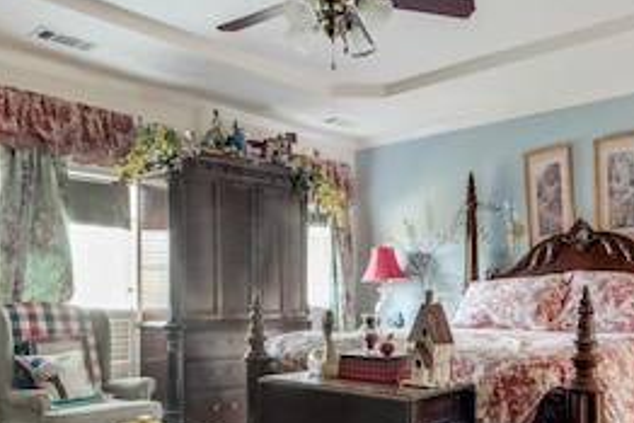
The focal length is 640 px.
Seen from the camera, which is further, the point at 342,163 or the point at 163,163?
the point at 342,163

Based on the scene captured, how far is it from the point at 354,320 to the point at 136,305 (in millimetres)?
2208

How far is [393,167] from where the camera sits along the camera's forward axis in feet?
20.3

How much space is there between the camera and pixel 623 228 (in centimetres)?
442

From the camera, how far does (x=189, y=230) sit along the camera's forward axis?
181 inches

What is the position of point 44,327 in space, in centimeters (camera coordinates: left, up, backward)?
(159, -73, -400)

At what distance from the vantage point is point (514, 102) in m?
5.09

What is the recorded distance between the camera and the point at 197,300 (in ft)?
14.9

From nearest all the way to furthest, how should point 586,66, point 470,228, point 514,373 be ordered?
point 514,373 < point 586,66 < point 470,228

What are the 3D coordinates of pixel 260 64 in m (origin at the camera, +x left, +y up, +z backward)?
(0.35, 0.96, -4.61)

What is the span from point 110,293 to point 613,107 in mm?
3913

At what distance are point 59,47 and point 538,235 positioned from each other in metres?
3.56

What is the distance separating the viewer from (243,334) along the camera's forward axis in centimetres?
465

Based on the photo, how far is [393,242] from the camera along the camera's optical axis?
19.9 ft

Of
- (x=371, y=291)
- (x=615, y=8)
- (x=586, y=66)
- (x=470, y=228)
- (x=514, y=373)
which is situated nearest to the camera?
(x=514, y=373)

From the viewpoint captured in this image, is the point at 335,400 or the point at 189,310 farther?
the point at 189,310

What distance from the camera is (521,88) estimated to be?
186 inches

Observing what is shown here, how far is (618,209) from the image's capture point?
447cm

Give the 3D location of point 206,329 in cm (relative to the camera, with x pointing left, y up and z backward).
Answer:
(74, -85, -451)

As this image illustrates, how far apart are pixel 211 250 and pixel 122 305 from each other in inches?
30.6

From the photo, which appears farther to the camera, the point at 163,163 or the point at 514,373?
the point at 163,163

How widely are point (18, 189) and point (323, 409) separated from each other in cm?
269

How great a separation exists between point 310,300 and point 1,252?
264cm
